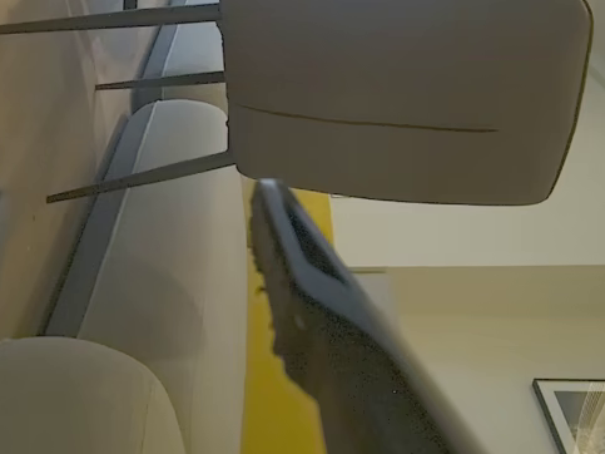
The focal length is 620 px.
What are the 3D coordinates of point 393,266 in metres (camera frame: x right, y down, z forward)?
(0.369, 0.155, 2.834)

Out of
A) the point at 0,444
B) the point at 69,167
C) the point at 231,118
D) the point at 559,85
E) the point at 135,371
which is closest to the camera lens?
the point at 0,444

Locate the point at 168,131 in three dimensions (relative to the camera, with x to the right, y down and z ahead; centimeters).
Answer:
(-38.0, -27.3, 172.9)

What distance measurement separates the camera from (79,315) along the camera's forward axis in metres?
1.16

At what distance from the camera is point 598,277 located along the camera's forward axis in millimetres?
2915

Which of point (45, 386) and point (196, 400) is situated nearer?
point (45, 386)

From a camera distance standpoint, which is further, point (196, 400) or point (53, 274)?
point (53, 274)

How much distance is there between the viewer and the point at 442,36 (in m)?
0.97

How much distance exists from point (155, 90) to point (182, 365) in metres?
1.13

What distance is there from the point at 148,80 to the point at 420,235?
1.73 m

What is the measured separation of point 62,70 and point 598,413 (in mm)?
2454

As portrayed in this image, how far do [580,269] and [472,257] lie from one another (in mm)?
411

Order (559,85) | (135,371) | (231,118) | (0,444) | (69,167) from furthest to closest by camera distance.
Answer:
(69,167)
(231,118)
(559,85)
(135,371)
(0,444)

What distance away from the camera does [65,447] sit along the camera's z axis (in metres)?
0.65

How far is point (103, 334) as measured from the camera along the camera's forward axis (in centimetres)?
111.8

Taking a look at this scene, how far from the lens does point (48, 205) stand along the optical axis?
47.75 inches

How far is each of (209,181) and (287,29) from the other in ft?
1.96

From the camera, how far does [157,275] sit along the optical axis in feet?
4.08

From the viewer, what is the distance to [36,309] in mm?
1156

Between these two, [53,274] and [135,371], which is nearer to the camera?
[135,371]

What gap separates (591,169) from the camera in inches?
133.88

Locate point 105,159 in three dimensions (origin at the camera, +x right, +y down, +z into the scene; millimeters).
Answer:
(-537, -179, 1630)

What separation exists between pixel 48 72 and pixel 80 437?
846mm
